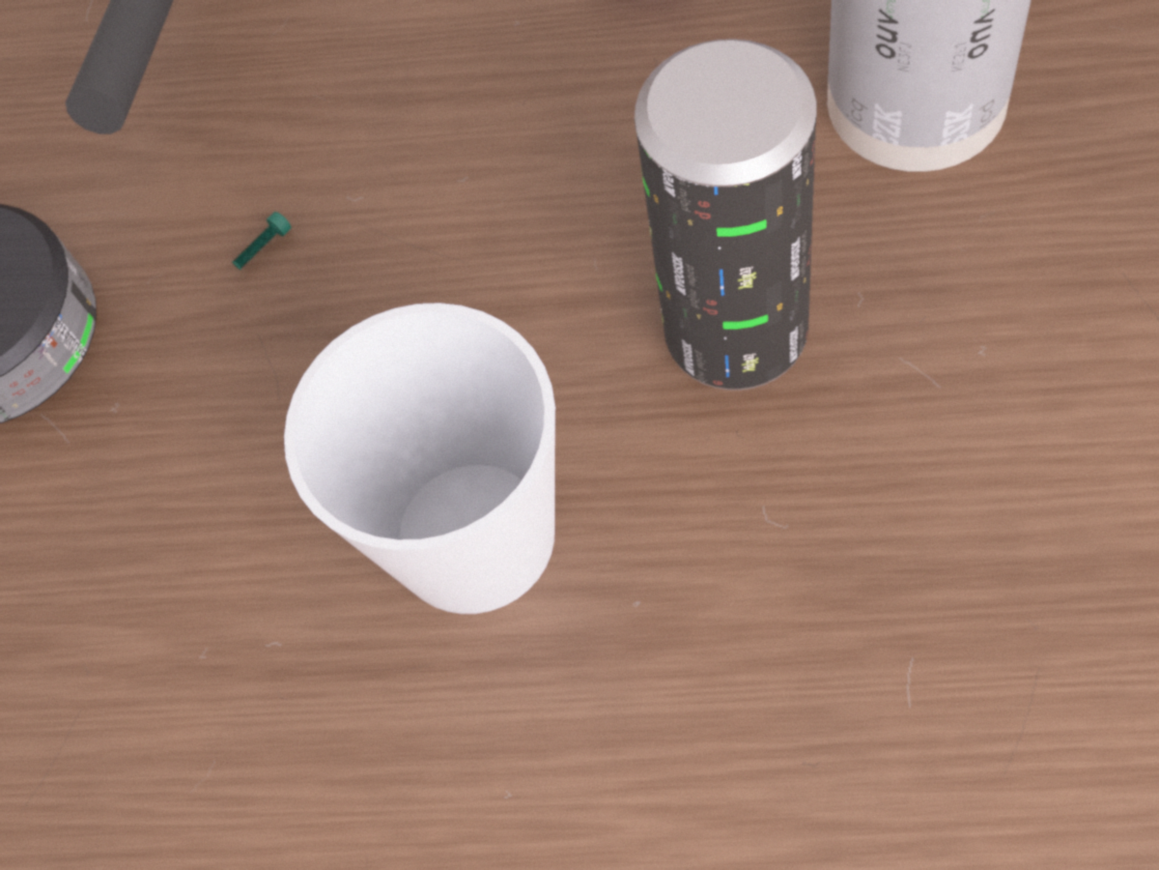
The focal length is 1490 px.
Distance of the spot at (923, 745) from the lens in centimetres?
47.8 cm

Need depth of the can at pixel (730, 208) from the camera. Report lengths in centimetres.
43.6 cm

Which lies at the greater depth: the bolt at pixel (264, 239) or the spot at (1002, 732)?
the bolt at pixel (264, 239)

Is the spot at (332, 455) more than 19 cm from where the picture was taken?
yes

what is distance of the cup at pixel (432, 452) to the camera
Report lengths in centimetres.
52.6 cm

